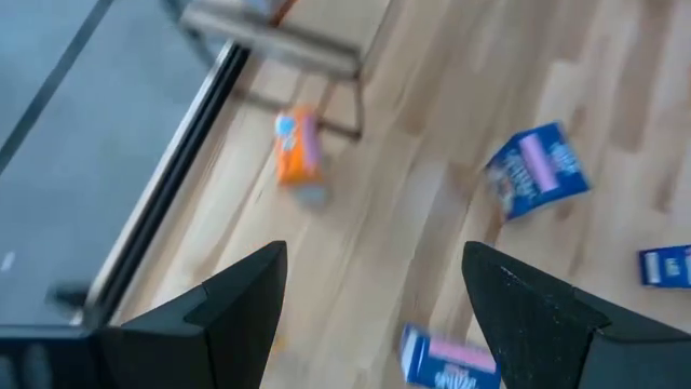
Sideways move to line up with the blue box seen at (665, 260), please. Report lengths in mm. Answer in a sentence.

The side-to-side move that centers the gripper on the blue box seen at (665, 260) is 329 mm to the right.

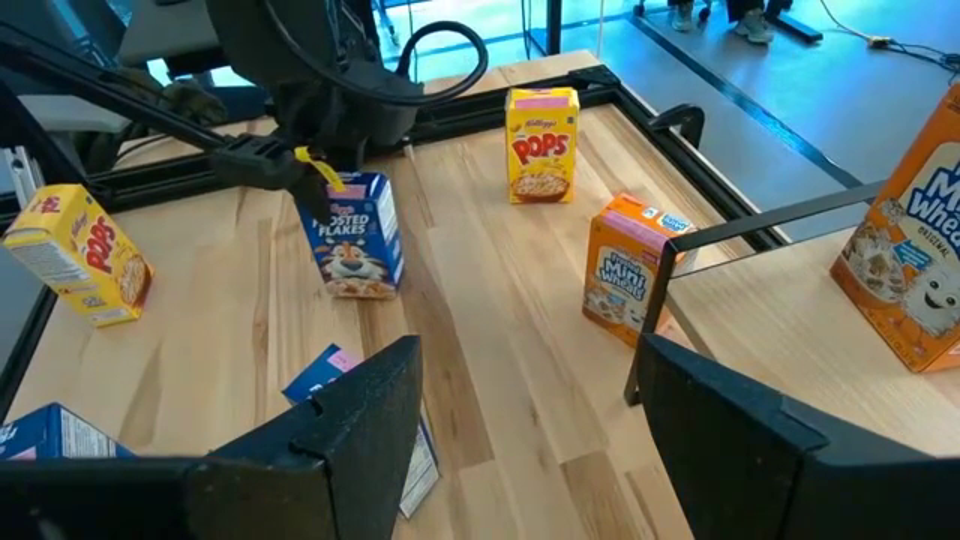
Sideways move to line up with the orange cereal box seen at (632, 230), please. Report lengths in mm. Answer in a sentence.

The side-to-side move that centers the gripper on the orange cereal box seen at (632, 230) is 94 mm to the right.

